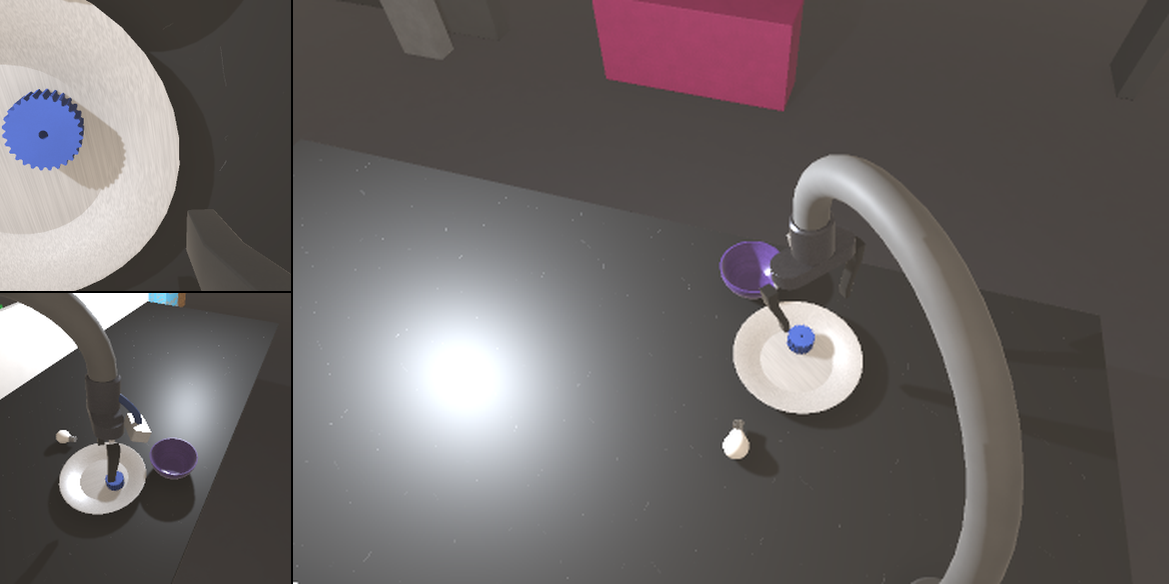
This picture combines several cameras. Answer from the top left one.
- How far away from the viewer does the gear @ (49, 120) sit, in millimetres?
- 163 mm
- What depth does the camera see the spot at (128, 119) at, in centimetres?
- 18.7 cm
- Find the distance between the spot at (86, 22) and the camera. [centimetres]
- 15.6 cm
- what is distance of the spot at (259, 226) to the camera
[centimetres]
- 25.0 cm
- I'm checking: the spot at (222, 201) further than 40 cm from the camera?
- no
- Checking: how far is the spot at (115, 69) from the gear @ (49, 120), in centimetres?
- 4.8 cm
